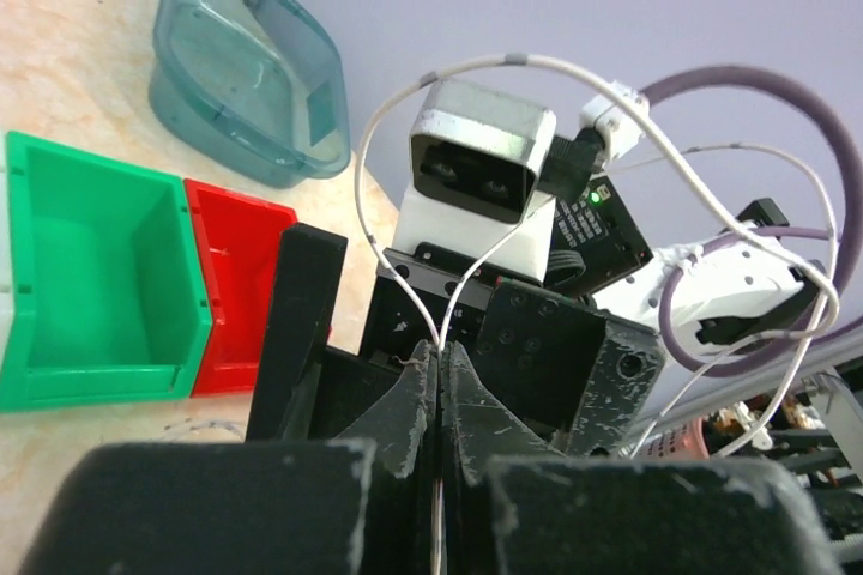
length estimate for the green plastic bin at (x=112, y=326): 18.2 centimeters
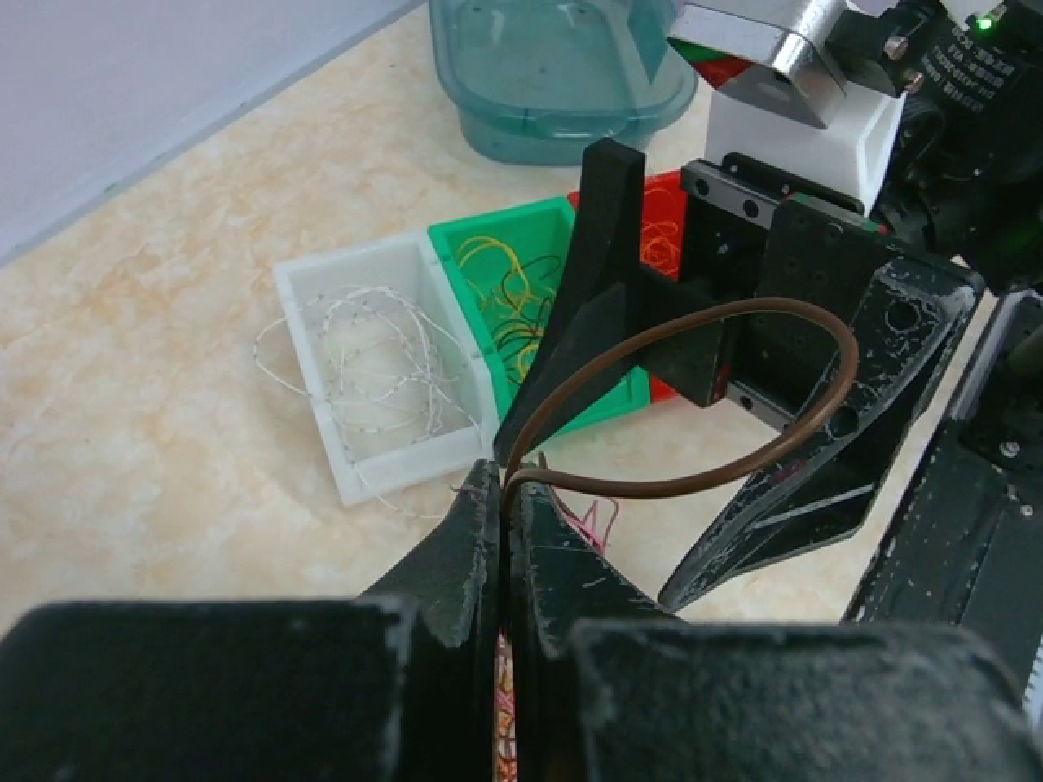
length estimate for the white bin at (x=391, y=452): 18.4 centimeters
